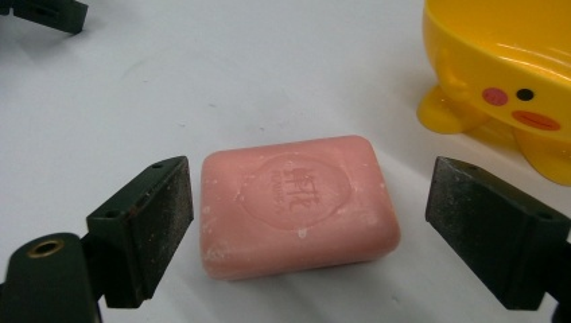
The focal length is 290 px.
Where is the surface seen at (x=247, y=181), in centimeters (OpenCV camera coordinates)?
(-1.5, 0.8, 12.0)

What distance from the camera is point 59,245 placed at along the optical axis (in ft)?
0.20

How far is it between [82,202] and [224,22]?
0.534 ft

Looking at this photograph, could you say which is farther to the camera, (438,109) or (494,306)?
(438,109)

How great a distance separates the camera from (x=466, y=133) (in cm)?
16.4

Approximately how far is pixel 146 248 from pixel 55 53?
0.22 metres

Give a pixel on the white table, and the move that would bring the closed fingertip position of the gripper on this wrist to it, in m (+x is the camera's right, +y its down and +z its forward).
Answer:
[169,88], offset (-0.085, -0.054, 0.079)

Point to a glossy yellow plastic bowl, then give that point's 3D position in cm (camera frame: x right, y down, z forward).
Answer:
(498,61), at (8.3, -3.9, 11.2)

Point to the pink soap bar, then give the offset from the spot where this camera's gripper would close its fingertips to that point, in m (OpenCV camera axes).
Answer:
(296,205), offset (-0.004, 0.011, 0.002)

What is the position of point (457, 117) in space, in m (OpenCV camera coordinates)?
(0.093, -0.024, 0.158)

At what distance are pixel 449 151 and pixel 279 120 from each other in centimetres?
9.6

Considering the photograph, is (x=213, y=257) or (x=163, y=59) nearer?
(x=213, y=257)

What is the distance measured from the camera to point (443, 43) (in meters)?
0.13

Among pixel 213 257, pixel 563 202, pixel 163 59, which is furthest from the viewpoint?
pixel 163 59

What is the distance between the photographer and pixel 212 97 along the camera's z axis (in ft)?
0.61

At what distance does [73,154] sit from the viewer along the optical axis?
0.17 meters

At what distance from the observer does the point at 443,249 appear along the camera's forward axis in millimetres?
131

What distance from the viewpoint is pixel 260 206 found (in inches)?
4.49

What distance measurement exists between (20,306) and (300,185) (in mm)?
88

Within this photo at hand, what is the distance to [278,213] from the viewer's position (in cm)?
11.3
